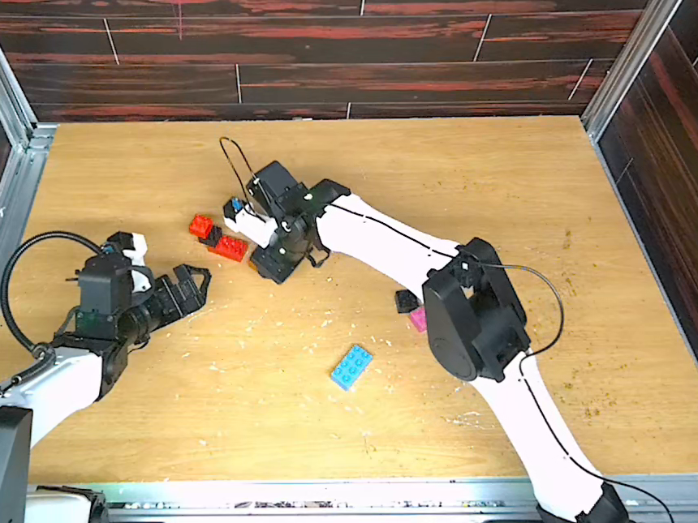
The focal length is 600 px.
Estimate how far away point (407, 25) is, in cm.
104.9
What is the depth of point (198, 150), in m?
1.201
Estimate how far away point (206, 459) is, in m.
0.835
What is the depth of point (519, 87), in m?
1.189
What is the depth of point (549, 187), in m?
1.139
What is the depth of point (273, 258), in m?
0.907
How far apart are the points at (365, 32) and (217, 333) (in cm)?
58.3
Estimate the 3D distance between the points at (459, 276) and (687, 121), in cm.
60.4
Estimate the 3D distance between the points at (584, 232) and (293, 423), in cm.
62.9
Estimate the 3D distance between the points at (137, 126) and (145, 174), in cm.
13.7
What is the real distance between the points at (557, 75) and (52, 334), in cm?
102.0
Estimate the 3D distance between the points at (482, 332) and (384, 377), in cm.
31.6
